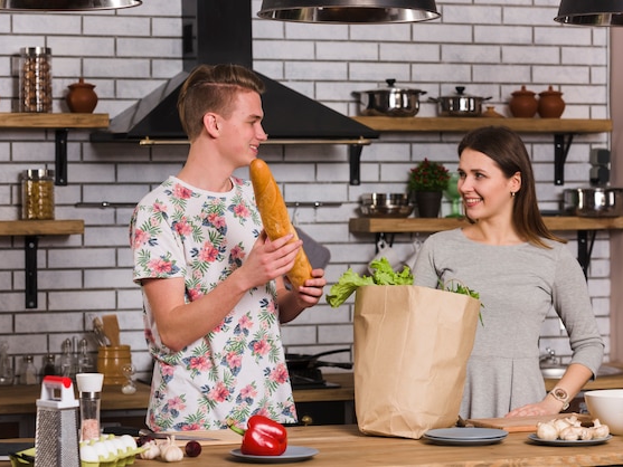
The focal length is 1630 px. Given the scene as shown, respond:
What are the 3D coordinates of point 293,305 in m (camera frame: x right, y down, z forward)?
(-0.05, 0.20, 4.45)

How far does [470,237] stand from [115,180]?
2522mm

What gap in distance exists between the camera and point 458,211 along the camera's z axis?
25.3 feet

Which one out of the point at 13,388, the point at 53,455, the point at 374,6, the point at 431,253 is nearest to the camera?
the point at 53,455

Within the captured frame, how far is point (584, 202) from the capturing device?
775cm

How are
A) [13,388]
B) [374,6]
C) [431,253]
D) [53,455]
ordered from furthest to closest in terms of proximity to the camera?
[13,388], [431,253], [374,6], [53,455]

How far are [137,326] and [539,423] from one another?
3618 mm

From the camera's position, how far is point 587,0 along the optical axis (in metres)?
4.21

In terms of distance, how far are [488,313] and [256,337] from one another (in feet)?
2.91

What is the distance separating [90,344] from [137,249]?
3048 mm

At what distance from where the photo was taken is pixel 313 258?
7208mm

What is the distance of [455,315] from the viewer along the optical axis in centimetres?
393

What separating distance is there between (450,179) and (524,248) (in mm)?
2593

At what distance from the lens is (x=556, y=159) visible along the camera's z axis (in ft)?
26.3

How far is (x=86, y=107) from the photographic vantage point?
6.93 m

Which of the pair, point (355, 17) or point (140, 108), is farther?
point (140, 108)

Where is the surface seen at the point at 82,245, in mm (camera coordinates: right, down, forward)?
(-1010, 52, 7183)

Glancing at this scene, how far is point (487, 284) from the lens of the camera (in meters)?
4.93

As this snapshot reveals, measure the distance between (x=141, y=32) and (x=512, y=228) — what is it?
2692 millimetres

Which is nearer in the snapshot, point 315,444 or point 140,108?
point 315,444

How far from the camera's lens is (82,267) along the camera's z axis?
7189 mm

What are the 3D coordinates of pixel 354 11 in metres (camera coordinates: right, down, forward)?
(0.11, -0.59, 4.32)

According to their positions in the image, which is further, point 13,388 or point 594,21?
point 13,388
